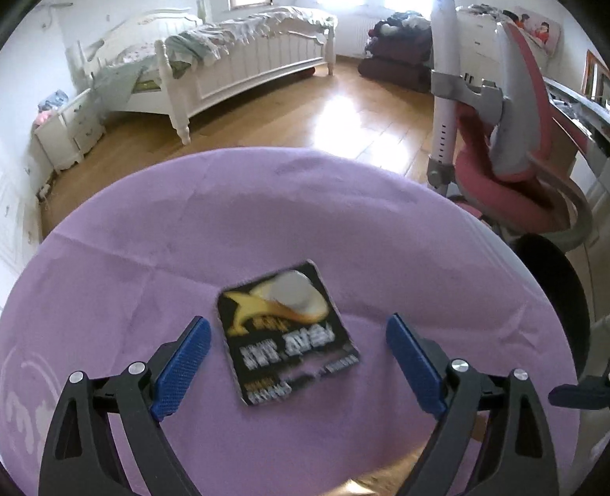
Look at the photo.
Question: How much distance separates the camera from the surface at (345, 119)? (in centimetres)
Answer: 146.8

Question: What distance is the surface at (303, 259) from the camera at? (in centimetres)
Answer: 13.8

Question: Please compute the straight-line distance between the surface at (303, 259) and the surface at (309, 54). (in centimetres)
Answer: 249.1

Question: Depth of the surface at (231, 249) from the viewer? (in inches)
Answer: 5.6

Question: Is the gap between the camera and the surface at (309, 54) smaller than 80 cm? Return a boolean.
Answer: False

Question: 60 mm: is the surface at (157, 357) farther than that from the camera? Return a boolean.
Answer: True

